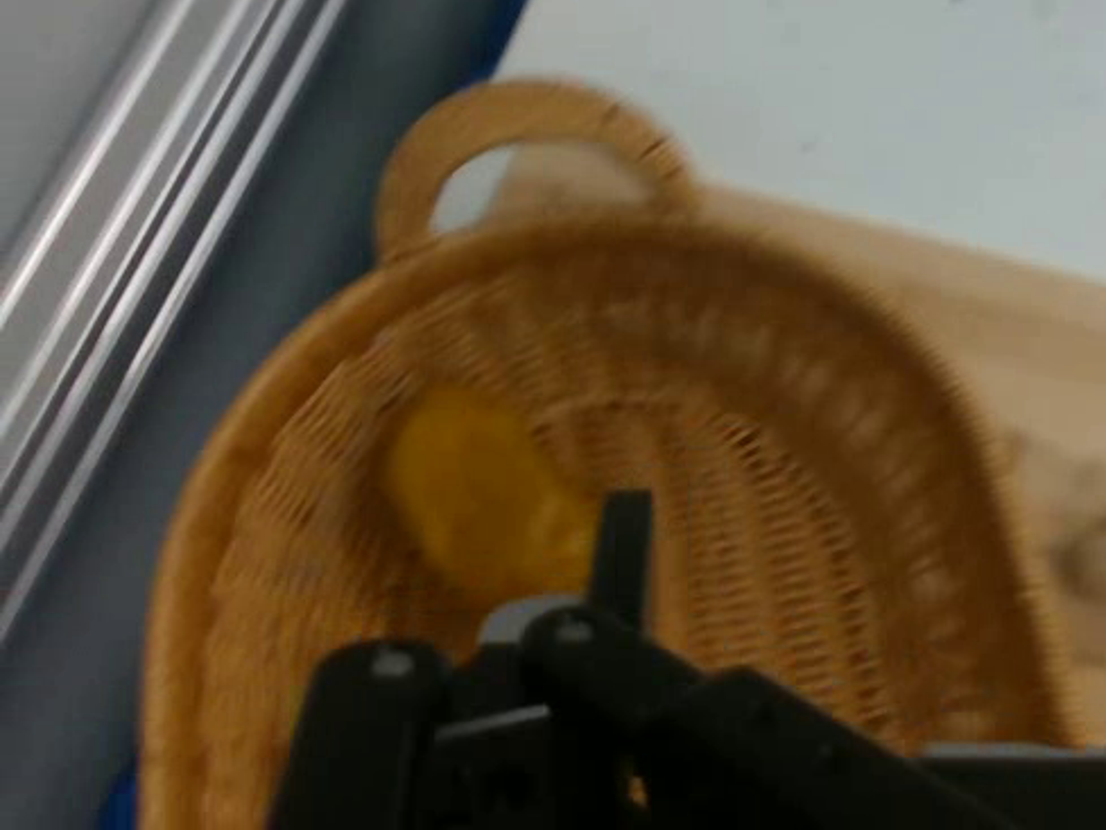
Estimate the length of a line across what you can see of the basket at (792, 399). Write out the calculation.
Physical size ≈ 23.1 cm
Edge pixels: (193, 475), (962, 393)
Apparent size = sqrt((962 - 193)^2 + (475 - 393)^2) = 773 px
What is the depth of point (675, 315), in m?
0.462
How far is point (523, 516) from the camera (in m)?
0.419
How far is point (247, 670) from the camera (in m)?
0.410
